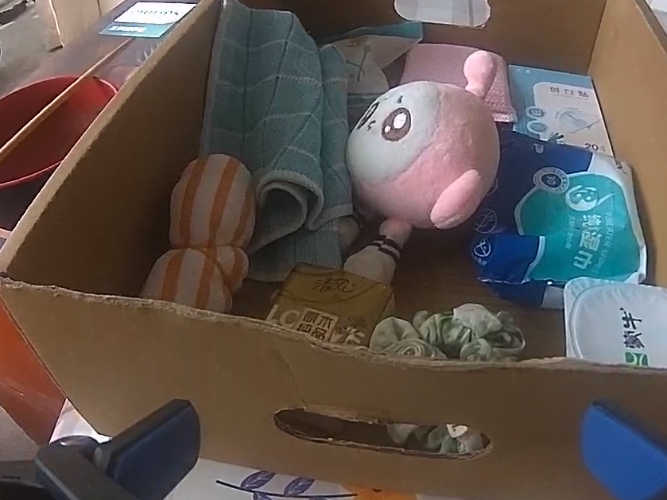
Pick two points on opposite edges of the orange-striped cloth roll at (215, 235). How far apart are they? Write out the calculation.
Real span ≈ 4.0 cm
Edge pixels: (170, 221), (246, 245)
Span in pixels = √((246 - 170)² + (245 - 221)²) = 80 px
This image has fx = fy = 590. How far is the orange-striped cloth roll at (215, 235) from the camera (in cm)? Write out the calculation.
Distance = focal length × real span / span in pixels = 590 × 4.0 / 80 = 29.5 cm
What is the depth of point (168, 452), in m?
0.115
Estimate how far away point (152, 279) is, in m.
0.262
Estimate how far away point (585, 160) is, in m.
0.332
